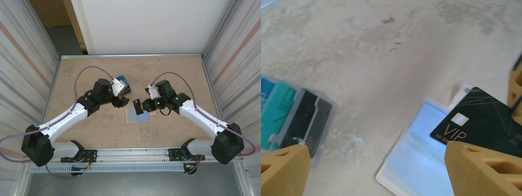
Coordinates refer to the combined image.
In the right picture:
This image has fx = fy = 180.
what's the side-to-side gap from the fingers to the black VIP card seen at (x=479, y=122)
A rough figure will do.
8cm right
how much further does the gripper need to advance to be level with the black VIP card seen at (x=479, y=122)
A rough figure will do.
approx. 4cm
